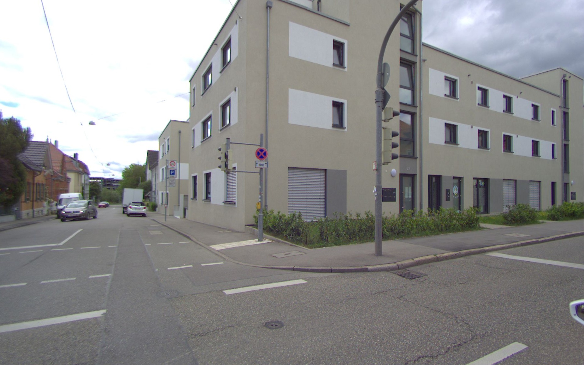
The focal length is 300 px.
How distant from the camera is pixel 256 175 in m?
12.3

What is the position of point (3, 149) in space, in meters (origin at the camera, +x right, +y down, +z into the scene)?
(-22.76, -2.62, 23.43)

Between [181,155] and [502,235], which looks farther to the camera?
[181,155]

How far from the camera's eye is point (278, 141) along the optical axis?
12.9 metres

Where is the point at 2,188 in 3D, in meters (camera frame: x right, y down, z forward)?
(-21.29, 0.25, 21.83)

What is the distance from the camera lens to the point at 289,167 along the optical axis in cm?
1327

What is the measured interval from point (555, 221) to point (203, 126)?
1917cm

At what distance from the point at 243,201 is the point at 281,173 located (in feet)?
6.64

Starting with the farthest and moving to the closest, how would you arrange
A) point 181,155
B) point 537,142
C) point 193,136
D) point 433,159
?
point 181,155 → point 537,142 → point 193,136 → point 433,159

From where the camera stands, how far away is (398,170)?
55.1 feet

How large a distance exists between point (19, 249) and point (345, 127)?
1286cm

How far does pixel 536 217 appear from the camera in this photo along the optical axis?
15275 mm

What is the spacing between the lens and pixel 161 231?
1323 cm

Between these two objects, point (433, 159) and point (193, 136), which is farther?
point (193, 136)

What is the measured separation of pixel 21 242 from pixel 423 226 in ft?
45.2

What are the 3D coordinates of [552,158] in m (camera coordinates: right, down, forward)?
(22.85, -2.21, 26.52)

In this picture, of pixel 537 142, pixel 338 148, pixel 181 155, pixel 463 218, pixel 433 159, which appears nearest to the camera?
pixel 463 218

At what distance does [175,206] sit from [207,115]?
14865 mm

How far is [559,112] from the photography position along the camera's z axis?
2707 cm

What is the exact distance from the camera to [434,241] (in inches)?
338

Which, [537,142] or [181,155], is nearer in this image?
[537,142]

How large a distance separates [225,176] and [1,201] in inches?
825

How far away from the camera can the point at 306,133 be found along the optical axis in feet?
44.7
